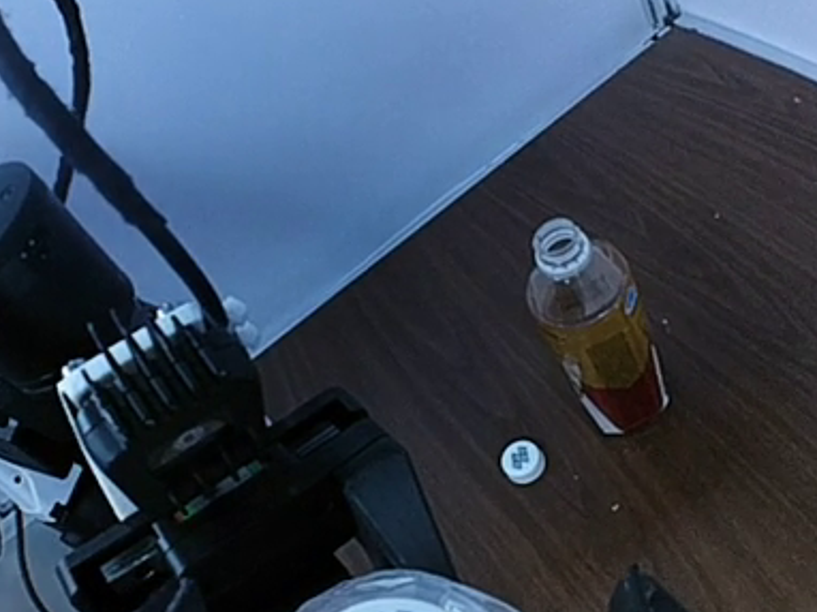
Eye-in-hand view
The true width of the bottle at (587, 307) is 6.0 centimeters.
The white cap at (525, 463) lies at roughly 50.1 centimeters from the camera.
Measured in 3D, the distance from the white cap at (525, 463) to the bottle at (587, 307) is 16.1 centimeters.
Along the camera's viewing axis, the bottle at (587, 307) is 39.9 centimeters out.
